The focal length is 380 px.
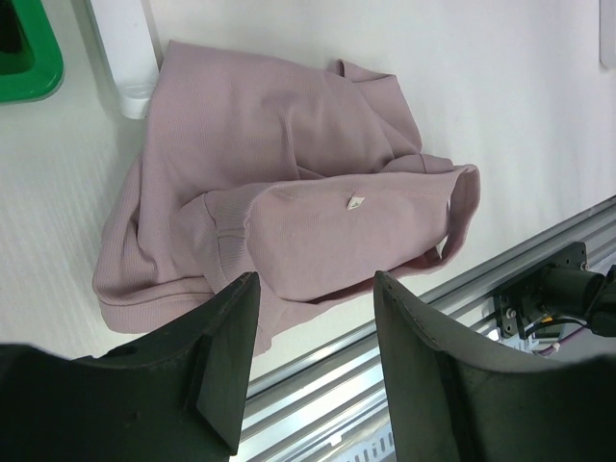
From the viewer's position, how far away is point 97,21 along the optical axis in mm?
219

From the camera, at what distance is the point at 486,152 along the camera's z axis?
1.412ft

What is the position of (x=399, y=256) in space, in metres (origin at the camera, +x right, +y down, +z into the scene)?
(0.080, 0.023, 0.348)

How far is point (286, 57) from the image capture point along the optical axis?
0.30m

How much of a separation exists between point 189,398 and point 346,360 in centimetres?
31.6

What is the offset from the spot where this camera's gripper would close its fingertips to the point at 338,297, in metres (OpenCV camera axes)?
(0.021, 0.039, 0.179)

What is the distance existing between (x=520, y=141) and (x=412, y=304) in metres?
0.44

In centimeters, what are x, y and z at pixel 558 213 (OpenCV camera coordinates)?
(34.4, -2.6, 52.0)

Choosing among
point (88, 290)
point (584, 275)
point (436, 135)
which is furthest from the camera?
point (584, 275)

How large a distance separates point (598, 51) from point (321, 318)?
0.54 metres

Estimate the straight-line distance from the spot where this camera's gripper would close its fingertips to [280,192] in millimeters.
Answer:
111

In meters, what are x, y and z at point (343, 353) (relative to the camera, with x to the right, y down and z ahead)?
(0.029, 0.118, 0.364)

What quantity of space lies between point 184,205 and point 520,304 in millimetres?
432

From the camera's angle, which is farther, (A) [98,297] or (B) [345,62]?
(B) [345,62]

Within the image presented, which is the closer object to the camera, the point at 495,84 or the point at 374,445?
the point at 374,445

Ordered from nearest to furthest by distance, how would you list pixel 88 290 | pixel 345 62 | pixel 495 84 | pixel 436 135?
pixel 88 290 < pixel 345 62 < pixel 436 135 < pixel 495 84

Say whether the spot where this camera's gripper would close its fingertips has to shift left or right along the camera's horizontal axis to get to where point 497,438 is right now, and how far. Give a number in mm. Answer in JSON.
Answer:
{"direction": "right", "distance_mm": 26}

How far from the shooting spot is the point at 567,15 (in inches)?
18.71

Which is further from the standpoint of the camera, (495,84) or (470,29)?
(495,84)

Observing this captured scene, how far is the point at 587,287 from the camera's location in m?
0.44

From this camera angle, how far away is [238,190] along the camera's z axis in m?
0.24

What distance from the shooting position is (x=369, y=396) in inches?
15.08

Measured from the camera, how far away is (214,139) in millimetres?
252

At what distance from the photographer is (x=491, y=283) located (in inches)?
18.19

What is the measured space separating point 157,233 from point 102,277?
4.2cm

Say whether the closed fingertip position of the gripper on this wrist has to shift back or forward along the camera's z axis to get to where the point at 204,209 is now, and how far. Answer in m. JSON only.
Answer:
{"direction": "forward", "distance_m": 0.088}

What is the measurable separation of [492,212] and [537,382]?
1.473 ft
